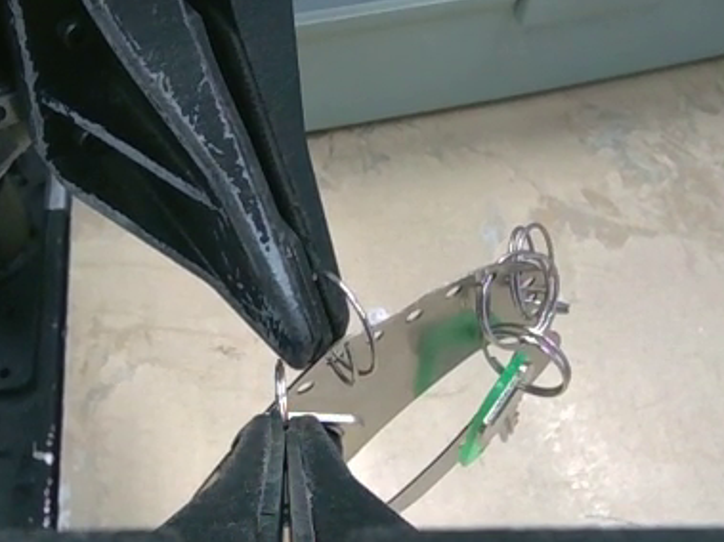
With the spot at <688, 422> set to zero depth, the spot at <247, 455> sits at -13.0 inches.
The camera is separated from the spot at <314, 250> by 6.3 inches.
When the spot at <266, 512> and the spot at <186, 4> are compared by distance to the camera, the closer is the spot at <266, 512>.
